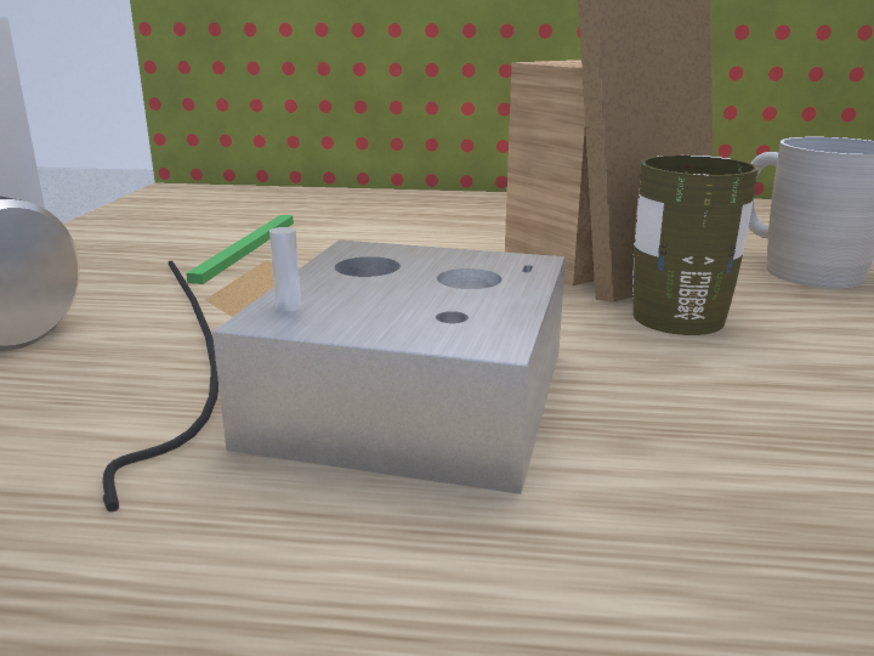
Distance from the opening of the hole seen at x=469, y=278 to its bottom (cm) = 0.7 centimetres
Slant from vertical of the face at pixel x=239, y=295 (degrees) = 69°
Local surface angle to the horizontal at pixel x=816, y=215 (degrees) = 87°
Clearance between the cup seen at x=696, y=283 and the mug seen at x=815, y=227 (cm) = 8.6 centimetres
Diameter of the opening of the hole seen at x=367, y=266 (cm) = 3.4 centimetres
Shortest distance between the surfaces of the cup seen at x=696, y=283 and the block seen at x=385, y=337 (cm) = 6.7 centimetres
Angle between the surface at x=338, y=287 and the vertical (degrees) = 90°
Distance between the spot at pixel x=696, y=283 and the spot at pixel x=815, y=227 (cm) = 14.3 centimetres
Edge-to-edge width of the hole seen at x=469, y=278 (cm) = 3.2 centimetres
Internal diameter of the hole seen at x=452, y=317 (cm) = 1.4 centimetres
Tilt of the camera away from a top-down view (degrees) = 68°
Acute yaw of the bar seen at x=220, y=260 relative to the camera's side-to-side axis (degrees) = 79°
